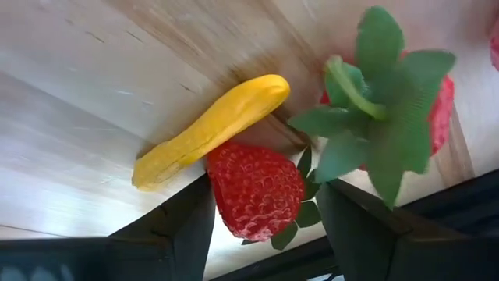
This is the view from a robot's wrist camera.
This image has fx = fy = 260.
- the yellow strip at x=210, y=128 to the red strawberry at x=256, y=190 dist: 2.5 cm.
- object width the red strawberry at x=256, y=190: 3.1 cm.
